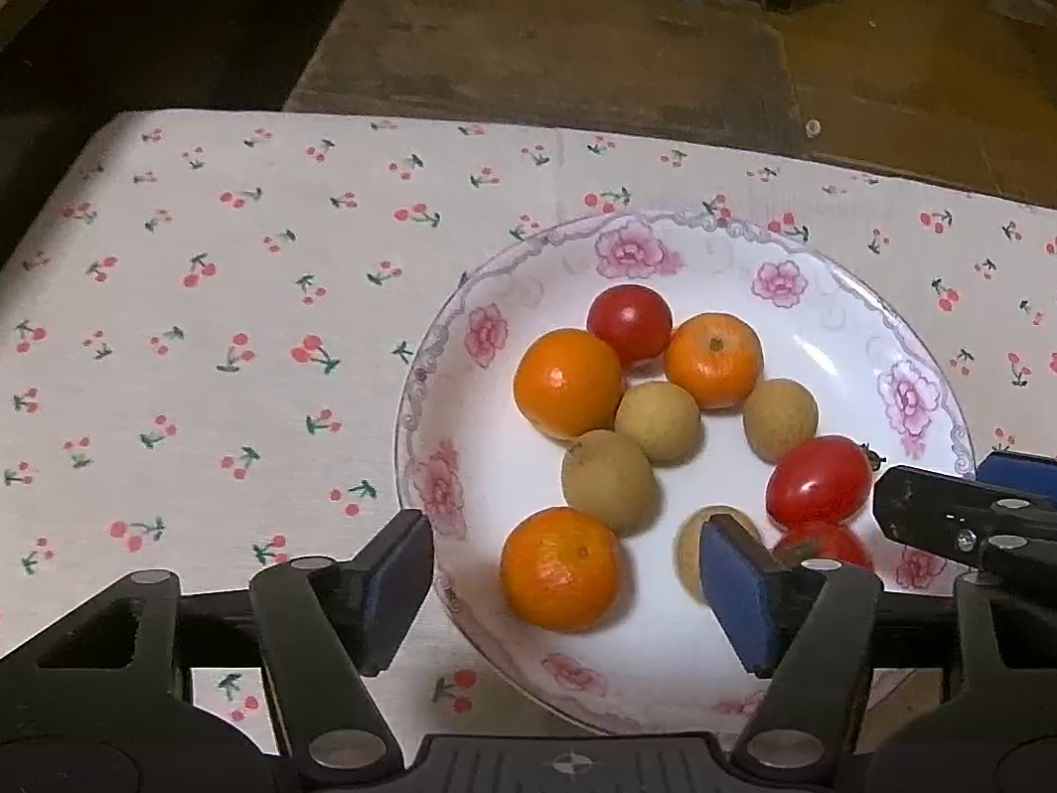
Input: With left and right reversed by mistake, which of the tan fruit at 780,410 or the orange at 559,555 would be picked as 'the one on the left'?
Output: The tan fruit.
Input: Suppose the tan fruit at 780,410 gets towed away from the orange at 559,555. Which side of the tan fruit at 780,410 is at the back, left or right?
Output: Left.
